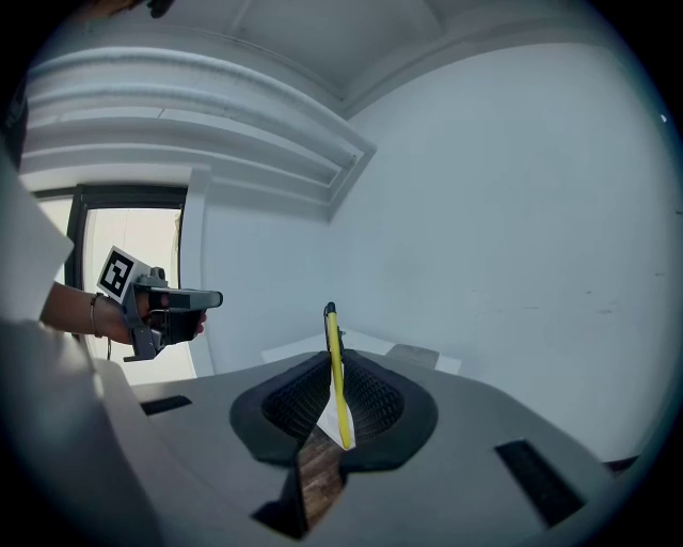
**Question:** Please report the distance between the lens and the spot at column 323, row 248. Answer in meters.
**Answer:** About 1.289 m.

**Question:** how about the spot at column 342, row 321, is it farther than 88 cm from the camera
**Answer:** Yes.

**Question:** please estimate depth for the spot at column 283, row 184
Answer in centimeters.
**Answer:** About 105.7 cm.

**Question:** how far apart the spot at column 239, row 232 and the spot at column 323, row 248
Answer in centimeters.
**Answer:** About 63.5 cm.

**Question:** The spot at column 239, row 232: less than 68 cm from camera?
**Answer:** No.

